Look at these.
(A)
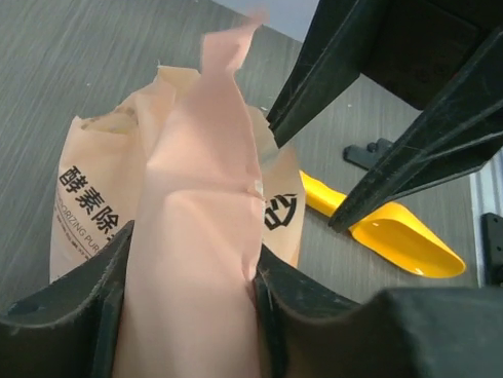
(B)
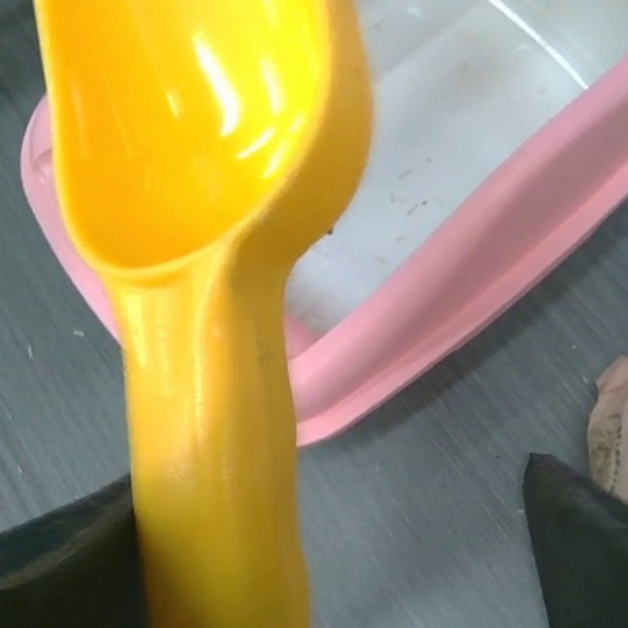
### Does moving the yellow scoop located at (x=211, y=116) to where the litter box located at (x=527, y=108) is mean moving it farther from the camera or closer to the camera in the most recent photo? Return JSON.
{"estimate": "farther"}

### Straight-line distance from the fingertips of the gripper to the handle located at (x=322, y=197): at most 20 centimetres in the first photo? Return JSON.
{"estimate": false}

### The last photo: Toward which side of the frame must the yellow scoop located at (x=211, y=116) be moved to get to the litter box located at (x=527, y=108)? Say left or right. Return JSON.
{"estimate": "right"}

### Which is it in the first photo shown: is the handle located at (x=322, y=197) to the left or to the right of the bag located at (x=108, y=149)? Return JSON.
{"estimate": "right"}

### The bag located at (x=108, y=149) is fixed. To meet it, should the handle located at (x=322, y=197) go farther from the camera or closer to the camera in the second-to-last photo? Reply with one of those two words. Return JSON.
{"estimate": "closer"}

